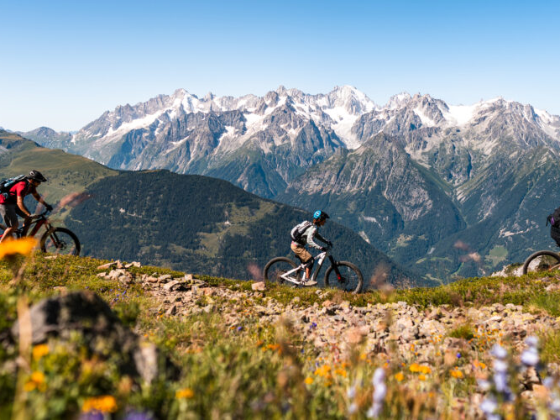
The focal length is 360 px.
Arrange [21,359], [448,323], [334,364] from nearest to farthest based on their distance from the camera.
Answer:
[21,359] < [334,364] < [448,323]

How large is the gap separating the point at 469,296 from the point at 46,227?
17.5 m

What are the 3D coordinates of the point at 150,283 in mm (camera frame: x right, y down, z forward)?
(-5015, 2872, 14057)

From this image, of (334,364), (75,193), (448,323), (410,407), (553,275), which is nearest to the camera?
(410,407)

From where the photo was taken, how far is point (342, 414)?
343 centimetres

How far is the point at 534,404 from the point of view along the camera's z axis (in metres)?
4.46

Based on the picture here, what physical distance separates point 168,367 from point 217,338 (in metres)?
3.00

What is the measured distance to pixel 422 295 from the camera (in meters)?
11.9

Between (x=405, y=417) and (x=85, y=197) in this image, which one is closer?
(x=405, y=417)

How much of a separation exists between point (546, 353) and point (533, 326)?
191 centimetres

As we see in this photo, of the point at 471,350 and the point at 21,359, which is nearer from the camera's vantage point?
the point at 21,359

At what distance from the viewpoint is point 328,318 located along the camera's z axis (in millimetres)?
9641

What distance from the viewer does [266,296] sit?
13.1m

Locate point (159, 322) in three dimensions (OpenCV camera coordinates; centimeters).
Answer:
(-254, 241, 767)

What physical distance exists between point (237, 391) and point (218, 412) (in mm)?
624

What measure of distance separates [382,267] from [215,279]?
24.8ft

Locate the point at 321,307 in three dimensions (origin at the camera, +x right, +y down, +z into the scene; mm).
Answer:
(1298, 3062, 11104)

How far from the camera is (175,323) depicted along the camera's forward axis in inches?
299

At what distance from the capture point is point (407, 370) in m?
5.61

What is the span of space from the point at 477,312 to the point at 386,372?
7184mm

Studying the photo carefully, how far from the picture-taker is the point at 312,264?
51.9 feet

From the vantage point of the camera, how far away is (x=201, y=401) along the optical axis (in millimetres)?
3249
